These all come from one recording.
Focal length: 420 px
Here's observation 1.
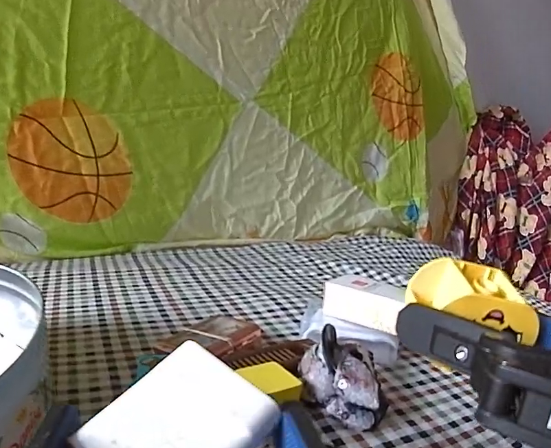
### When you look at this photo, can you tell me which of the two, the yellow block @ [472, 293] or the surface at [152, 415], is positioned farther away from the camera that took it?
The yellow block @ [472, 293] is farther.

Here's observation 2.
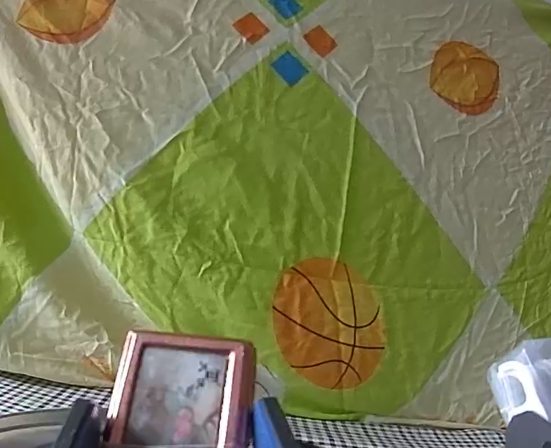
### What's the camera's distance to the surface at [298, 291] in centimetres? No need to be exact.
Around 50 cm.

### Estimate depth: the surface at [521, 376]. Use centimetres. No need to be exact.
I'd estimate 14 cm.

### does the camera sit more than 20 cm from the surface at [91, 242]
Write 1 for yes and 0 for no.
1

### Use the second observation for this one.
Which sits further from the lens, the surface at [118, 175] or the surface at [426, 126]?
My answer is the surface at [426, 126].

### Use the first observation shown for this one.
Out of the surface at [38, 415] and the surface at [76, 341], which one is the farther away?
My answer is the surface at [76, 341].

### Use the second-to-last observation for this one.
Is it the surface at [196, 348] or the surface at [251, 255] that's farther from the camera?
The surface at [251, 255], I'd say.

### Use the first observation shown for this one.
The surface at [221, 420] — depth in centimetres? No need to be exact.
Depth: 10 cm.

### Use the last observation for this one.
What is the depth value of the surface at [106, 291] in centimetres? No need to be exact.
Approximately 48 cm.

